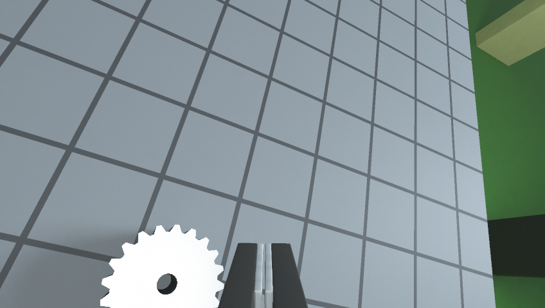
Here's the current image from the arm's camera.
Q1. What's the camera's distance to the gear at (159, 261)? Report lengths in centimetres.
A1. 10.3 cm

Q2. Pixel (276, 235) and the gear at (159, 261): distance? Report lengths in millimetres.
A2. 59 mm

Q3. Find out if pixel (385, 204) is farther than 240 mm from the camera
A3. no

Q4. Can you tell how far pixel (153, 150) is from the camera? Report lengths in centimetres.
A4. 13.6 cm

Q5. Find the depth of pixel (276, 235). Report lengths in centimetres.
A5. 14.6 cm

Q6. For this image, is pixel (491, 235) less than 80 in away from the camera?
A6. yes

